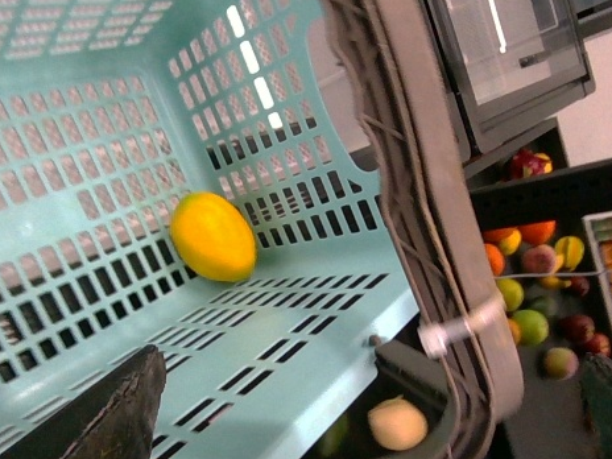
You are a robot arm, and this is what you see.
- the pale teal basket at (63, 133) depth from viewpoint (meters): 0.367
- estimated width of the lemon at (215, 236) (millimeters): 56
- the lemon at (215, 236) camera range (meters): 0.391
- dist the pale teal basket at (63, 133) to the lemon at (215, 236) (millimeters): 127
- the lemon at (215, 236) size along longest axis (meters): 0.080
